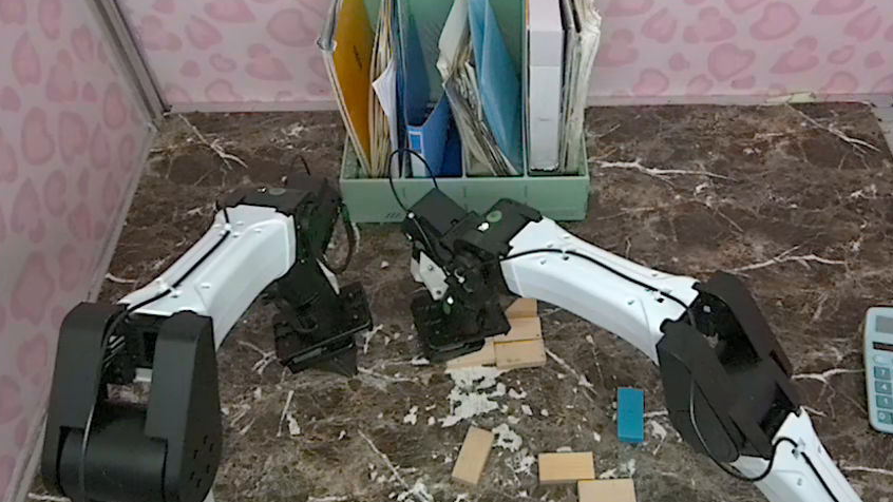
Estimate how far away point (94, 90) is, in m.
1.119
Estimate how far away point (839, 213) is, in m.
1.102
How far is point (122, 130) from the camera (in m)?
1.197
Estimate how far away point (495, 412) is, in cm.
92.0
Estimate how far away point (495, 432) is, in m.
0.901
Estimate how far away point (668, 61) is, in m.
1.221
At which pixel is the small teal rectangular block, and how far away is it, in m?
(632, 404), 0.916 m
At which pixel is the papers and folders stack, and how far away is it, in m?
(438, 76), 0.957 m
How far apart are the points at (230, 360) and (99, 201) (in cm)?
34.8
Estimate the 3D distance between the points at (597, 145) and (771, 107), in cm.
28.9
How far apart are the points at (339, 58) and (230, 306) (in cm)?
46.7
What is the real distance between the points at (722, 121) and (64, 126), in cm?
93.3
